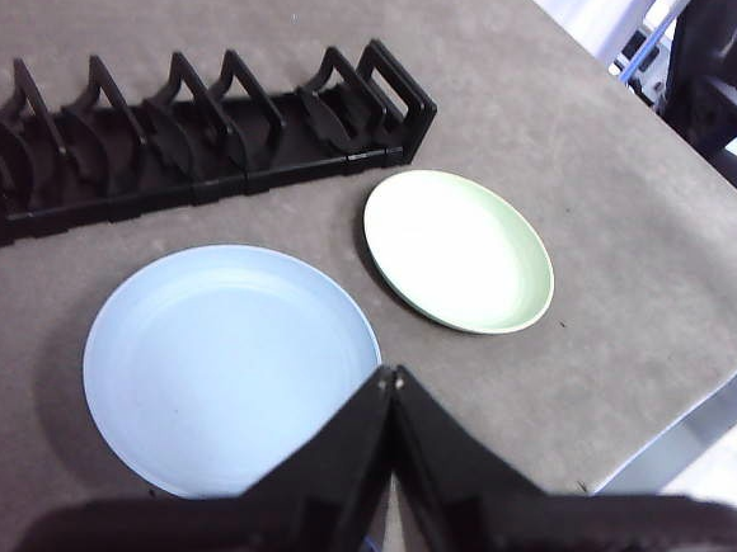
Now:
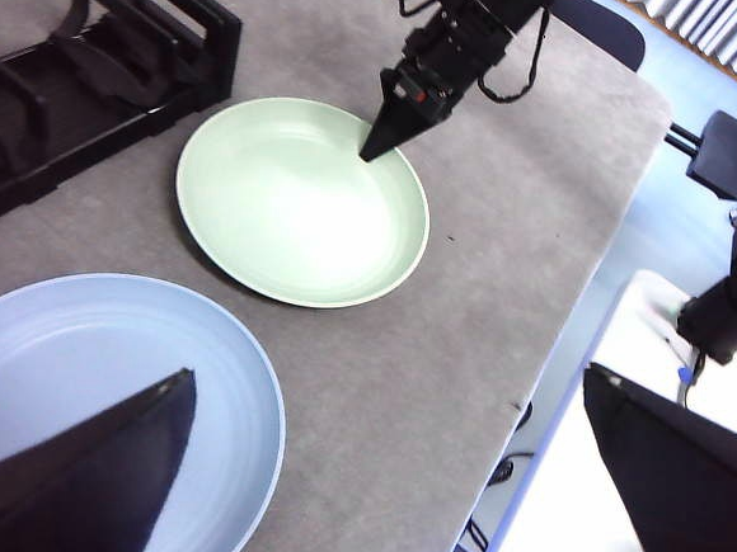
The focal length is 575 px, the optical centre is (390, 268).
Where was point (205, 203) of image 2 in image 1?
[367, 232]
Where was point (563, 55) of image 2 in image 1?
[719, 207]
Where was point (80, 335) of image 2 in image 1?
[251, 294]
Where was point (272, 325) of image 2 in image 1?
[389, 339]
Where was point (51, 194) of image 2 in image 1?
[263, 194]
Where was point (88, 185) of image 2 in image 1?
[289, 196]
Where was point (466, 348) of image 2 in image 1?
[550, 420]
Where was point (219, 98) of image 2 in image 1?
[401, 162]
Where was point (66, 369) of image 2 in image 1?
[234, 314]
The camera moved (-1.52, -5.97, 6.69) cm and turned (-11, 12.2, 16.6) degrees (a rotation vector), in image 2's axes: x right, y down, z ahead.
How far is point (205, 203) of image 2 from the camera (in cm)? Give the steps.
In image 1: (367, 232)
Lens distortion: small
With the camera's turn undone = (367, 232) rotated by (11, -12.2, -16.6) degrees = (213, 144)
Parallax in y = 144 − 203 = -59 px
Pixels from centre = 144 − 268 = -124 px
Depth = (focal length × move down − pixels from centre × move ahead) / parallax = (575 × (-5.97) − (-124) × 6.69) / (-59) = (-3432.75 − (-829.56)) / (-59) = -2603.19 / (-59) = 44.1 cm
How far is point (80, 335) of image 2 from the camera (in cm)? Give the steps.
In image 1: (251, 294)
Lens distortion: small
With the camera's turn undone = (251, 294) rotated by (11, -12.2, -16.6) degrees = (111, 243)
Parallax in y = 243 − 335 = -92 px
Pixels from centre = 243 − 268 = -25 px
Depth = (focal length × move down − pixels from centre × move ahead) / parallax = (575 × (-5.97) − (-25) × 6.69) / (-92) = (-3432.75 − (-167.25)) / (-92) = -3265.5 / (-92) = 35.5 cm
